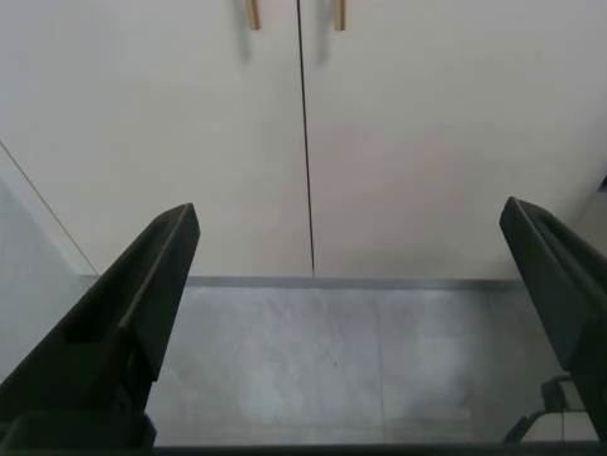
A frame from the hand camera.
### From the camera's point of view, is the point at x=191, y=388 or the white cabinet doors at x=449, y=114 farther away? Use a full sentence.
Between the white cabinet doors at x=449, y=114 and the point at x=191, y=388, the more distant from the lens is the point at x=191, y=388.

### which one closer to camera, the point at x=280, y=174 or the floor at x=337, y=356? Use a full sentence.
Of the two, the point at x=280, y=174 and the floor at x=337, y=356, the one nearest the camera is the point at x=280, y=174.

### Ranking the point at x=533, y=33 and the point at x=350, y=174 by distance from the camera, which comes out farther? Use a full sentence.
Between the point at x=533, y=33 and the point at x=350, y=174, the more distant from the lens is the point at x=350, y=174.

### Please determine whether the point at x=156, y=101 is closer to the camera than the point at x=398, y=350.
Yes.

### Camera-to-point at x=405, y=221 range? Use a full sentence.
Looking through the camera, the point at x=405, y=221 is about 57.3 cm away.

